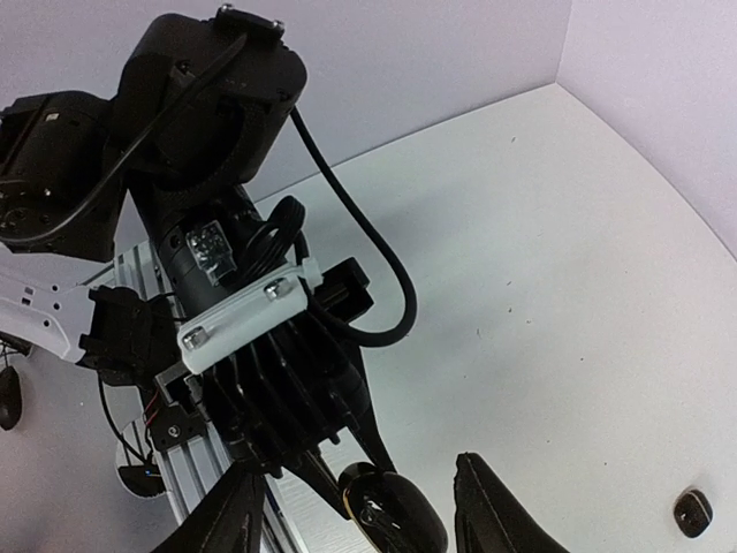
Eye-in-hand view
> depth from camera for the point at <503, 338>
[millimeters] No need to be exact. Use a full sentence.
The range from the camera to the point at <503, 338> is 423 mm.
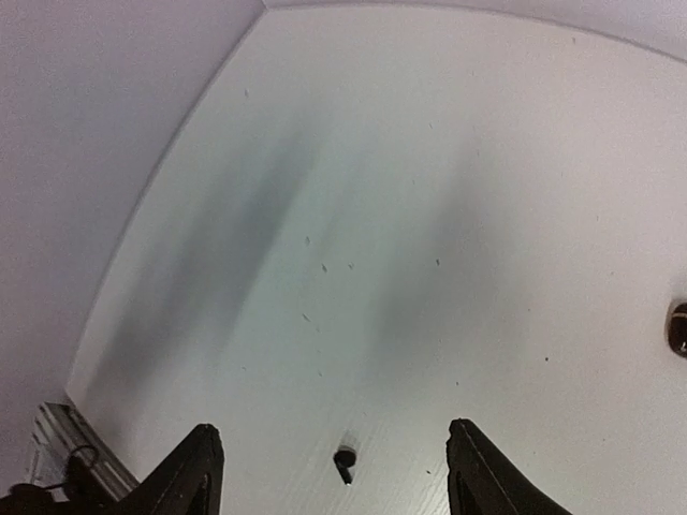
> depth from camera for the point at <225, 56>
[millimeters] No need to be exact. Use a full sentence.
The range from the camera to the point at <225, 56> is 523 mm.
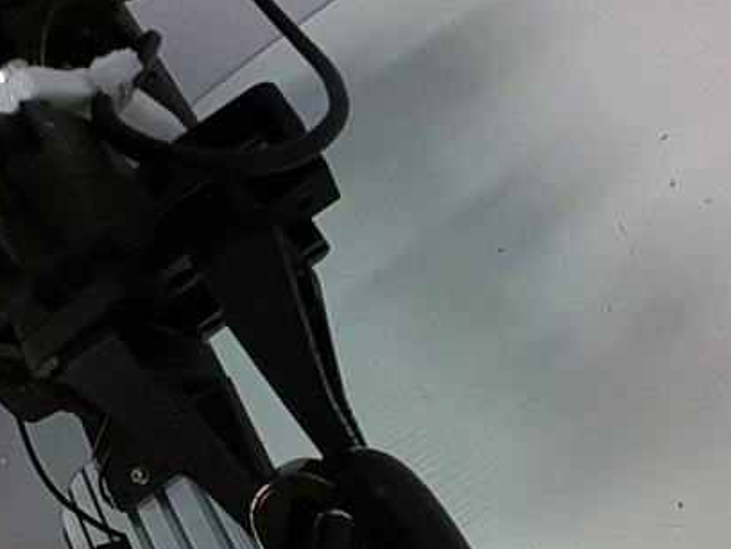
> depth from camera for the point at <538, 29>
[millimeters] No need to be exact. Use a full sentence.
The range from the camera to the point at <538, 29> is 437 mm.
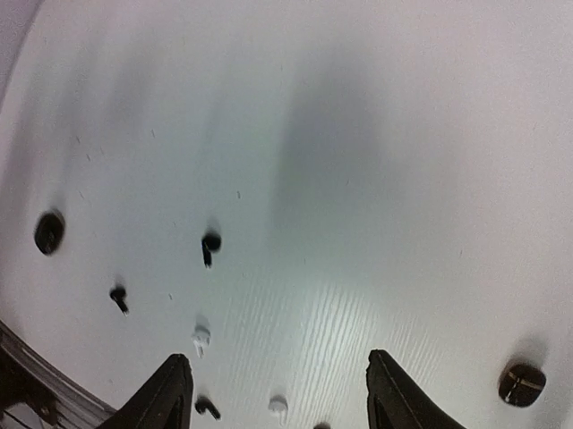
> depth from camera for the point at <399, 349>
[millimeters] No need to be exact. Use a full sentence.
The range from the camera to the point at <399, 349> is 251 mm.
